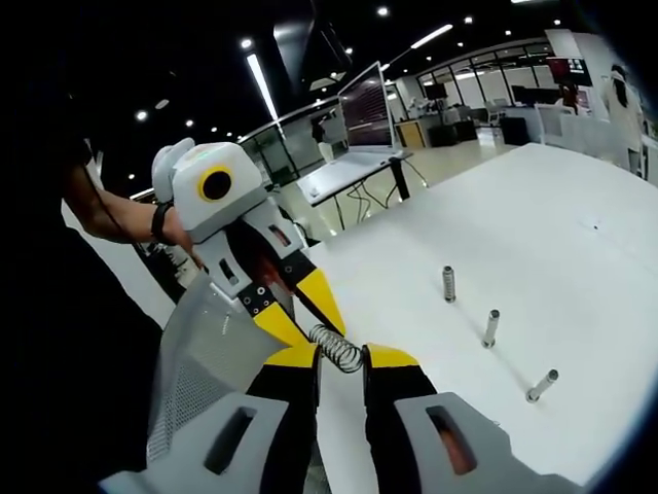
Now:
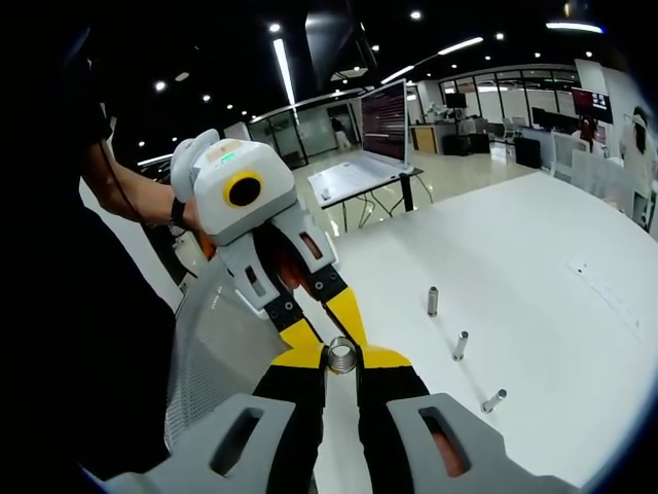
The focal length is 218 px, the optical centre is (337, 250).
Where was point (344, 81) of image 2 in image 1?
[324, 89]
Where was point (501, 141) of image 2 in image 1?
[486, 125]
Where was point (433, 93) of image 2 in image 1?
[412, 88]
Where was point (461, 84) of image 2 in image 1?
[438, 76]
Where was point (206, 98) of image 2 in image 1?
[189, 123]
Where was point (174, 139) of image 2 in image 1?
hidden
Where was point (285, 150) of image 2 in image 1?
[275, 167]
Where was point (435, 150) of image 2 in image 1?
[423, 144]
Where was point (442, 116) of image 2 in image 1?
[425, 110]
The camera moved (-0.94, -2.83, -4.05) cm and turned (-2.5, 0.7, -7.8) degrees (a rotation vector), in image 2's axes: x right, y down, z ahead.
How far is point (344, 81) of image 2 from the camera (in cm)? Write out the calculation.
In image 1: (324, 89)
Lens distortion: too large to triangulate
Depth ≈ 454.9 cm
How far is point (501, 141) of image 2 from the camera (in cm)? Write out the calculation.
In image 1: (486, 125)
Lens distortion: too large to triangulate
Depth ≈ 347.9 cm
